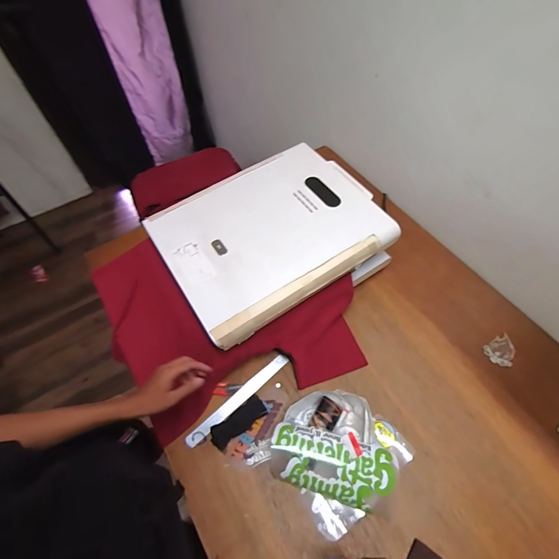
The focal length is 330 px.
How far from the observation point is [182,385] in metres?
0.61

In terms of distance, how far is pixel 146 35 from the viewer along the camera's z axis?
175.6cm

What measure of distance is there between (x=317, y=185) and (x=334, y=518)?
29.31 inches

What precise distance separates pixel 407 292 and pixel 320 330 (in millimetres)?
262

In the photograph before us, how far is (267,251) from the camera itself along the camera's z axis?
2.495ft

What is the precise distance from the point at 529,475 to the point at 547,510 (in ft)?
0.19

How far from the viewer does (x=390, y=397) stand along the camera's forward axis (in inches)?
29.65

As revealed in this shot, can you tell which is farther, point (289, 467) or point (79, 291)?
point (79, 291)

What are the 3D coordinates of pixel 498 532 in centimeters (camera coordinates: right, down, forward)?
(40.4, 46.7, 60.4)

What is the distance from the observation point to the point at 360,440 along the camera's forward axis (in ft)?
2.15

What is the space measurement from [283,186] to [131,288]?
1.533 ft

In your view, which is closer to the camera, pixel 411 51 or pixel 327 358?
pixel 327 358

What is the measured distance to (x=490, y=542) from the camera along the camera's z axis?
0.60 m

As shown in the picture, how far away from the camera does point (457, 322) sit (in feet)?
2.71

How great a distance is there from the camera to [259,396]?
0.74m

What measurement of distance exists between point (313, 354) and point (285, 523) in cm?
33.7

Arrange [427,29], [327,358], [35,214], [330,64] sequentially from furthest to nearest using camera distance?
[35,214], [330,64], [427,29], [327,358]

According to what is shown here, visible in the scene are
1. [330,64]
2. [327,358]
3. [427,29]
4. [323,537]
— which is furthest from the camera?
[330,64]

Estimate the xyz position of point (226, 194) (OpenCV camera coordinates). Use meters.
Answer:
(-0.136, -0.218, 0.845)

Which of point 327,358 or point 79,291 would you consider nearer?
point 327,358

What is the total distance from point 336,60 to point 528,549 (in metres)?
1.92

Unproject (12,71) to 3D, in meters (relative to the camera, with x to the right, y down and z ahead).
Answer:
(-1.235, -0.961, 1.518)

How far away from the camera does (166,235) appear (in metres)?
0.82
